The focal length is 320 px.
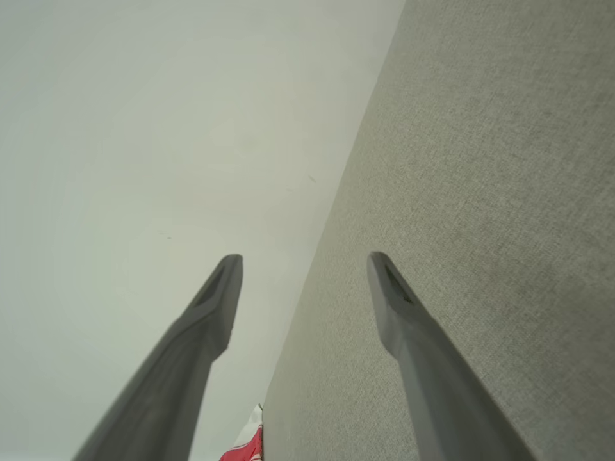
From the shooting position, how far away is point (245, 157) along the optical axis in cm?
58.6

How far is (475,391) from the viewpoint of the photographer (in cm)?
5.9

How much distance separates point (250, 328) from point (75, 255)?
416 mm

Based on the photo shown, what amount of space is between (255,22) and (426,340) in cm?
54.6

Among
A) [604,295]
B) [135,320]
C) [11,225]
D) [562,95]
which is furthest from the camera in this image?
[135,320]

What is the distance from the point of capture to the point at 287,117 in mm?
559

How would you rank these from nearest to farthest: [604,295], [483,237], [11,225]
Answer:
[604,295]
[483,237]
[11,225]

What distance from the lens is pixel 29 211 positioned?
1.957ft

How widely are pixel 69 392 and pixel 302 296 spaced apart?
0.801m

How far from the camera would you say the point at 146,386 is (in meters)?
0.064

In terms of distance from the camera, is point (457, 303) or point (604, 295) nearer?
point (604, 295)

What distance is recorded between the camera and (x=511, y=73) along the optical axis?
164mm

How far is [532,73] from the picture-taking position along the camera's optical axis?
15.2 cm

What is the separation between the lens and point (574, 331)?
11.2 centimetres

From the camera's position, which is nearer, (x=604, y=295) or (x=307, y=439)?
(x=604, y=295)

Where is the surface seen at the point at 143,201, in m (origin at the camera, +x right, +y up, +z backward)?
(-0.312, 0.055, -0.611)

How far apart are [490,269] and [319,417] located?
24.4cm

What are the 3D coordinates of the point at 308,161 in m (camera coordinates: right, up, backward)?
(0.002, 0.129, -0.600)

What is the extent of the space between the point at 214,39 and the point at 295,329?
0.457m

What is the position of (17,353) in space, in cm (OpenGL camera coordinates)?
(-70.8, -29.9, -73.5)

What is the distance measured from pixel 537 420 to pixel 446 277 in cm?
8.1

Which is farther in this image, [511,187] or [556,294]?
[511,187]

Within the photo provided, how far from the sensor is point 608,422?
96 millimetres
